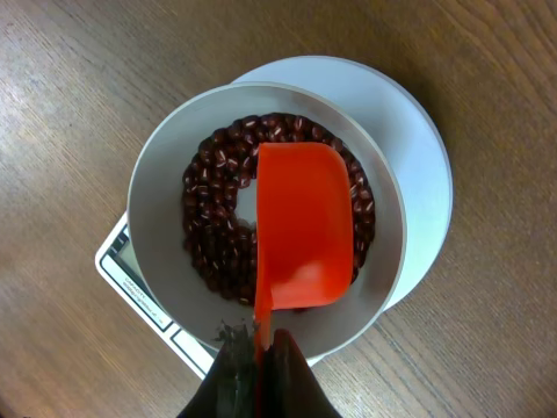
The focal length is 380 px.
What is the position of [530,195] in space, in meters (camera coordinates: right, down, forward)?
(0.137, -0.007, 0.208)

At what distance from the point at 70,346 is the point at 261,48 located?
0.917ft

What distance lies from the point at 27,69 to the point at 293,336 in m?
0.261

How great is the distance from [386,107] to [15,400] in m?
0.401

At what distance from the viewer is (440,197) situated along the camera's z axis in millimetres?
184

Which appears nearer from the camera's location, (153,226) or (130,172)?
(153,226)

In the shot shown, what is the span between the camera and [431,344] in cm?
23.7

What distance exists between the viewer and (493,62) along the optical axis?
0.652ft

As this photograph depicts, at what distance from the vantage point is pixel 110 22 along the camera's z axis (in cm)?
24.1

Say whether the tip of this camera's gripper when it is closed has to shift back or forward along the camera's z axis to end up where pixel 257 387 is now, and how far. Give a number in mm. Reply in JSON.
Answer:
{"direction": "back", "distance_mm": 23}

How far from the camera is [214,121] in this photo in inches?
6.81

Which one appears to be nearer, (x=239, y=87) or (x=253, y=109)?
(x=239, y=87)

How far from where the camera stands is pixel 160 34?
0.773 ft

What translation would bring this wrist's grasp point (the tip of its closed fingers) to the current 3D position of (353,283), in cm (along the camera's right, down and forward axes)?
(3.8, 0.1, 8.5)

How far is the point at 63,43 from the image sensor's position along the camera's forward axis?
252 millimetres

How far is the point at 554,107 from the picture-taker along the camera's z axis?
0.646ft

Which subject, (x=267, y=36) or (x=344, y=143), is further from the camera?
(x=267, y=36)

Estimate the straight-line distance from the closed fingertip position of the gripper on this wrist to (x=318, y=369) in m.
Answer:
0.183

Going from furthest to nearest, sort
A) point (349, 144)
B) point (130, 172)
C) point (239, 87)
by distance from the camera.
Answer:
point (130, 172) → point (349, 144) → point (239, 87)

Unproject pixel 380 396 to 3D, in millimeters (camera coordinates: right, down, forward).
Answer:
(68, 125, 252)

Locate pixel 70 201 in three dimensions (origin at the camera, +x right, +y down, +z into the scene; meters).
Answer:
(-0.157, -0.006, 0.277)

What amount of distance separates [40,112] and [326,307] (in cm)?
24.5

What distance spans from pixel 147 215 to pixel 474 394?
8.82 inches

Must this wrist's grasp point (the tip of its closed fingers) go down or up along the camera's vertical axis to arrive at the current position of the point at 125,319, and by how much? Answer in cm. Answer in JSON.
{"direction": "down", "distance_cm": 5.1}

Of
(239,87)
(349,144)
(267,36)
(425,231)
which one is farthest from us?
(267,36)

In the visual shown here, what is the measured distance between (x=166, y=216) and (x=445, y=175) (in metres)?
0.136

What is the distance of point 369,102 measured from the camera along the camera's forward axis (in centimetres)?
18.0
